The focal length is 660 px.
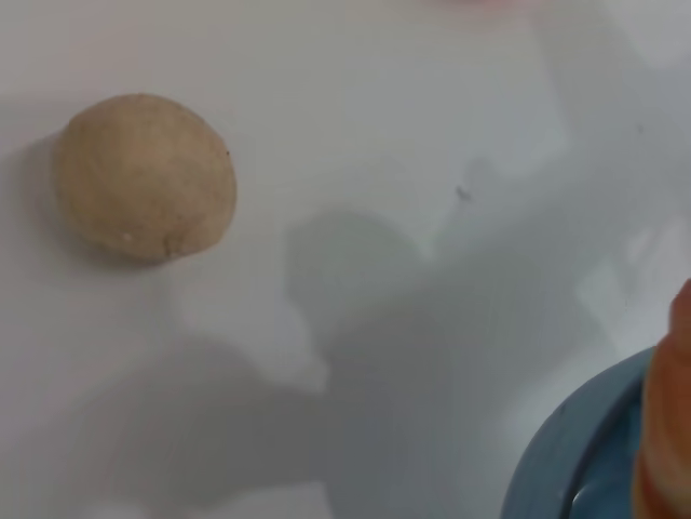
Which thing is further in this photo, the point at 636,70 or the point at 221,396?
the point at 636,70

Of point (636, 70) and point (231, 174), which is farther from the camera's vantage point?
point (636, 70)

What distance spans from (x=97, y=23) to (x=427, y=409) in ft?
0.684

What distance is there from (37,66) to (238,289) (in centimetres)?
11.7

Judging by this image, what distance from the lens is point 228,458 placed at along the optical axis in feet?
0.806

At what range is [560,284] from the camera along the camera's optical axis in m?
0.306

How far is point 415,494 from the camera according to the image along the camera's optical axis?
0.861 feet

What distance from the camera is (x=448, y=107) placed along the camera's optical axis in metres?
0.312

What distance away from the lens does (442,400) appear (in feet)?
0.904

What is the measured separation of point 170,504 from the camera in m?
0.236

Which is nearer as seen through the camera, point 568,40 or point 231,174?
point 231,174

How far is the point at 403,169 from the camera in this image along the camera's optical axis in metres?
0.297

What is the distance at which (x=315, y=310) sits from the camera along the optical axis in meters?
0.269

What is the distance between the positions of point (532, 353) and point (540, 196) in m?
0.075

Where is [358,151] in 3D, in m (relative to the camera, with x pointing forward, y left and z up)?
(0.292, -0.009, 0.049)

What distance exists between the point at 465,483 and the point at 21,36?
252 mm

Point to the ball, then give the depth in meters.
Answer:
(146, 176), 0.215 meters

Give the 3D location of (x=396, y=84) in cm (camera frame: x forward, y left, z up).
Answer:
(30.6, -2.7, 8.2)
